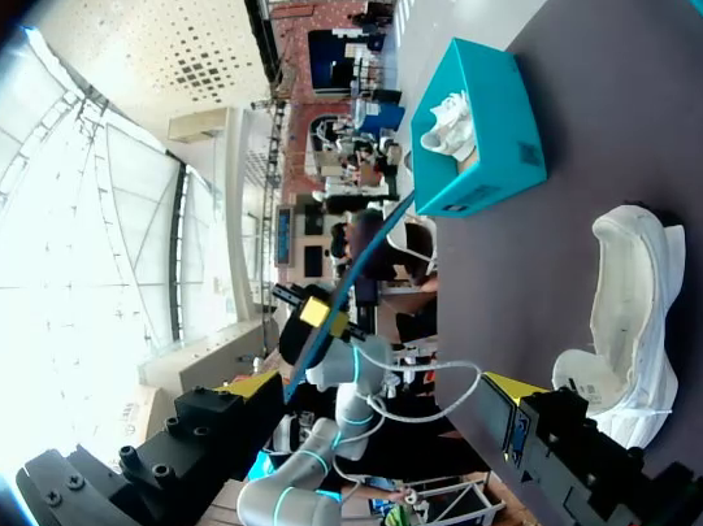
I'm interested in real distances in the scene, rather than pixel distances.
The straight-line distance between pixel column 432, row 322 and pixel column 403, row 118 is 3.6 m.
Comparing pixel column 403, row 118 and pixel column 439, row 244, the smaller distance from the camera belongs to pixel column 439, row 244.
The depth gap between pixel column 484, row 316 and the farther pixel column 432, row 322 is 1.7 m.
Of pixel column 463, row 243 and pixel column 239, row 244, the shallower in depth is pixel column 463, row 243.
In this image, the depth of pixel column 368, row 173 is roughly 5.3 m.
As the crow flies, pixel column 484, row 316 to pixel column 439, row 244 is 0.4 m.
